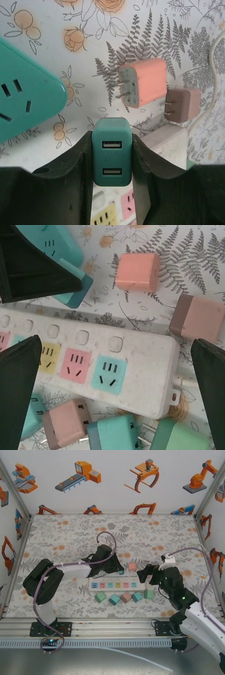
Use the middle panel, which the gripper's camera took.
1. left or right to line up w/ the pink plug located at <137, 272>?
right
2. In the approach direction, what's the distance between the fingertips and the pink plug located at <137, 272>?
131 mm
